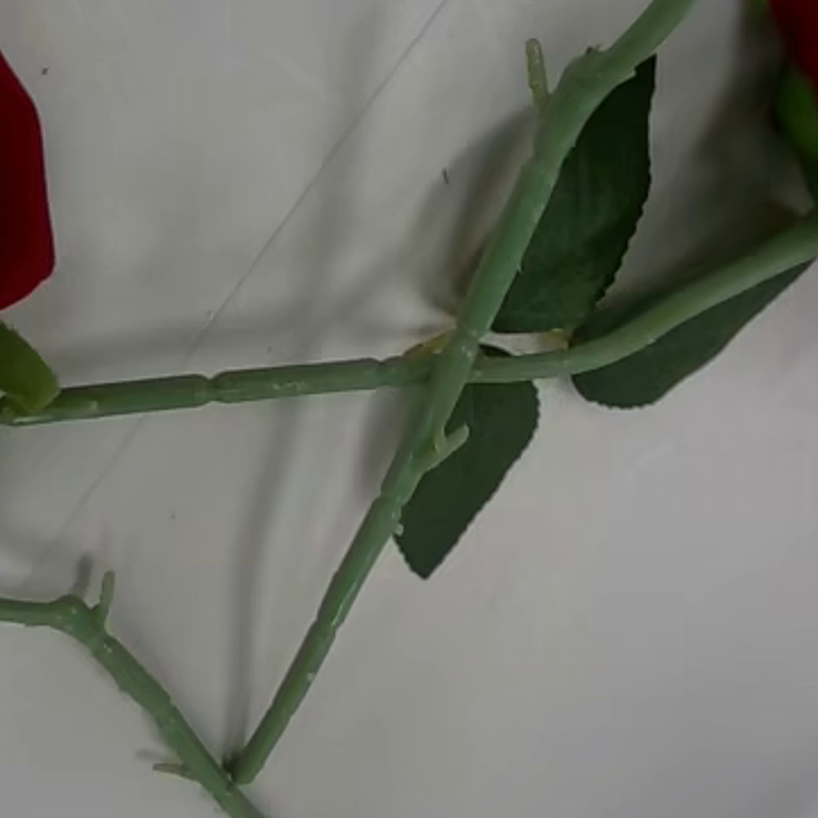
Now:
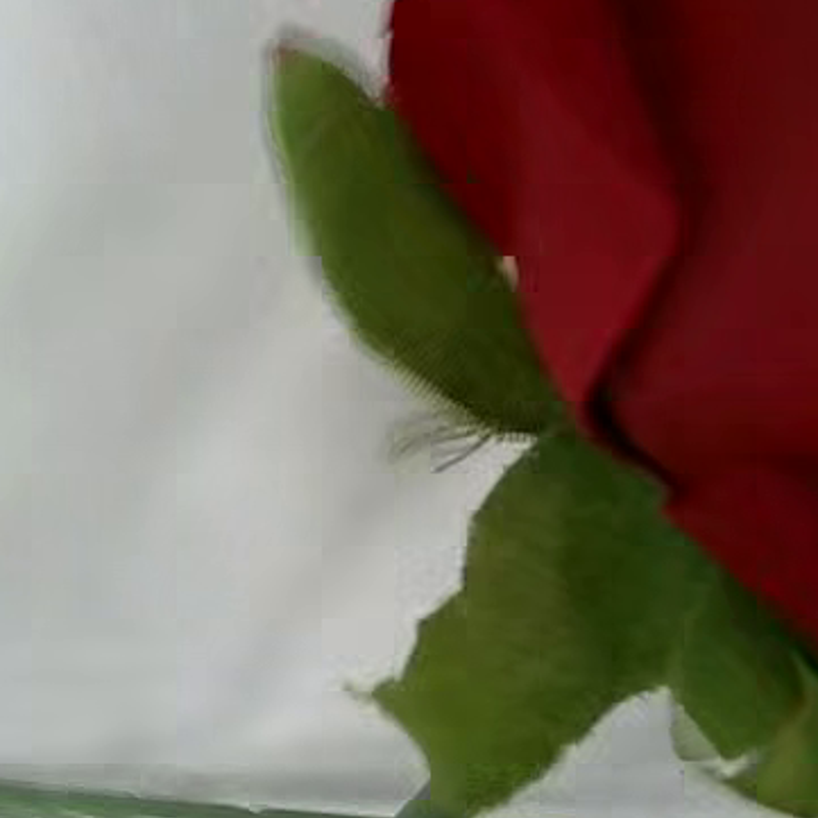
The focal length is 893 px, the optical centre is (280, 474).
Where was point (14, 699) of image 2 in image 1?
out of view
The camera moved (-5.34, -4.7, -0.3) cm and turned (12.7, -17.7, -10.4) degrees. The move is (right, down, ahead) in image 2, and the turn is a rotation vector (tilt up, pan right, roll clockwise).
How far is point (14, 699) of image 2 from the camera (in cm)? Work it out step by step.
Match in image 1: out of view, so can't triangulate
Depth by eye ~ 14.8 cm
